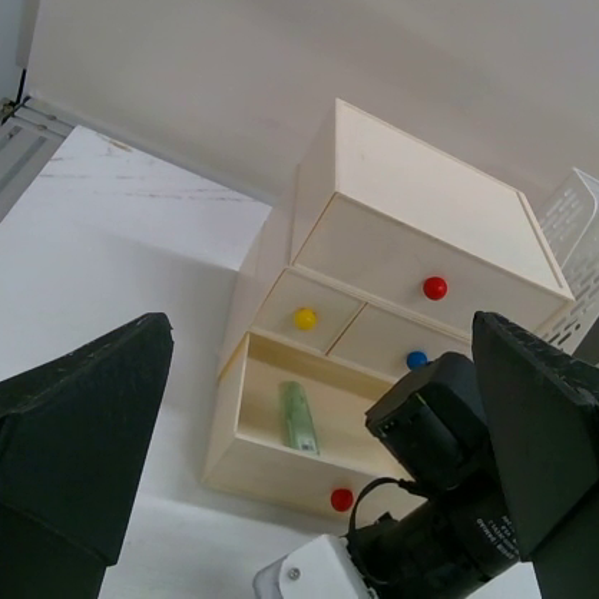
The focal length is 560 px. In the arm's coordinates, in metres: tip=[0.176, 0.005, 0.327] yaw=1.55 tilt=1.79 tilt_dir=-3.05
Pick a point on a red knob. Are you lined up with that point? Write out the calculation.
Red knob: at (436, 284)
Spot straight below the gripper: below the image
Gap right in the image ≈ 0.157 m
Gap up in the image ≈ 0.235 m
Image right, in the arm's axes = (cos(yaw), sin(yaw)) = (cos(1.55), sin(1.55)) = (0.021, 1.000)
Image up, in the arm's axes = (-sin(yaw), cos(yaw)) = (-1.000, 0.021)
Move = gap right × image right + gap up × image up = 0.157 × (0.021, 1.000) + 0.235 × (-1.000, 0.021) = (-0.232, 0.162) m
New position = tip + move = (0.176, 0.005) + (-0.232, 0.162) = (-0.056, 0.167) m
Length of the move = √((-0.232)² + 0.162²) = 0.283 m
Lined up (within 0.02 m)? 0.283 ≥ 0.02, so no
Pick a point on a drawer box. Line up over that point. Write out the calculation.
Drawer box: at (251, 463)
Spot straight below the gripper: below the image
Gap right in the image ≈ 0.076 m
Gap up in the image ≈ 0.141 m
Image right, in the arm's axes = (cos(yaw), sin(yaw)) = (cos(1.55), sin(1.55)) = (0.021, 1.000)
Image up, in the arm's axes = (-sin(yaw), cos(yaw)) = (-1.000, 0.021)
Move = gap right × image right + gap up × image up = 0.076 × (0.021, 1.000) + 0.141 × (-1.000, 0.021) = (-0.139, 0.079) m
New position = tip + move = (0.176, 0.005) + (-0.139, 0.079) = (0.037, 0.084) m
Length of the move = √((-0.139)² + 0.079²) = 0.160 m
Lined up to begin with (within 0.02 m)? 0.160 ≥ 0.02, so no
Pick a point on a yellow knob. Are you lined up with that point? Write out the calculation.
Yellow knob: at (304, 318)
Spot straight below the gripper: below the image
Gap right in the image ≈ 0.081 m
Gap up in the image ≈ 0.235 m
Image right, in the arm's axes = (cos(yaw), sin(yaw)) = (cos(1.55), sin(1.55)) = (0.021, 1.000)
Image up, in the arm's axes = (-sin(yaw), cos(yaw)) = (-1.000, 0.021)
Move = gap right × image right + gap up × image up = 0.081 × (0.021, 1.000) + 0.235 × (-1.000, 0.021) = (-0.233, 0.086) m
New position = tip + move = (0.176, 0.005) + (-0.233, 0.086) = (-0.057, 0.091) m
Length of the move = √((-0.233)² + 0.086²) = 0.248 m
Lined up (within 0.02 m)? 0.248 ≥ 0.02, so no
